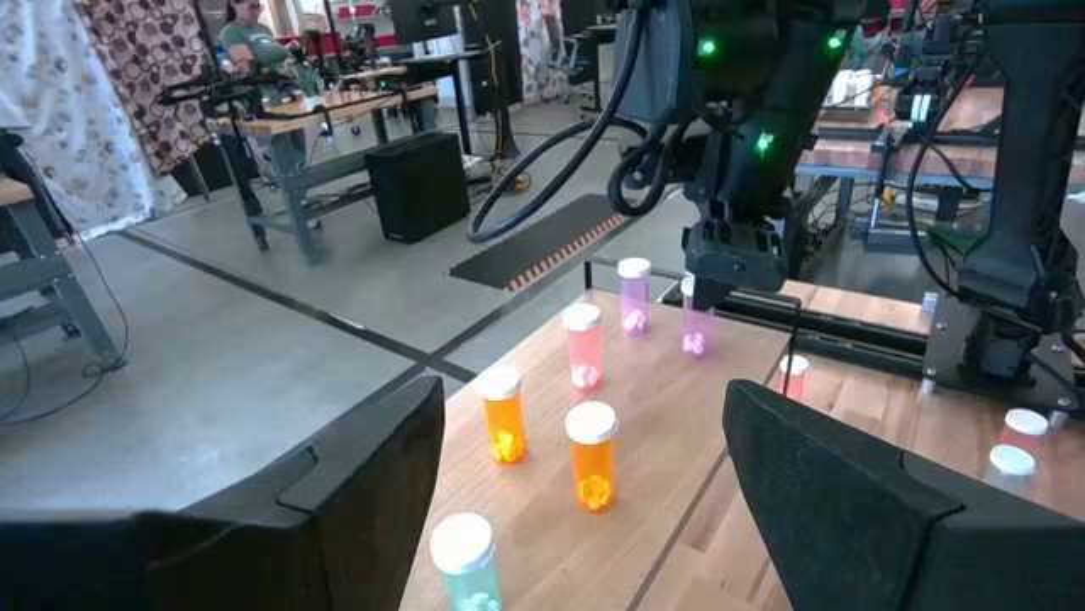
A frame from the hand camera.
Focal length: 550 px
The real-world width of the white cap at 461,540 is close to 28 millimeters.
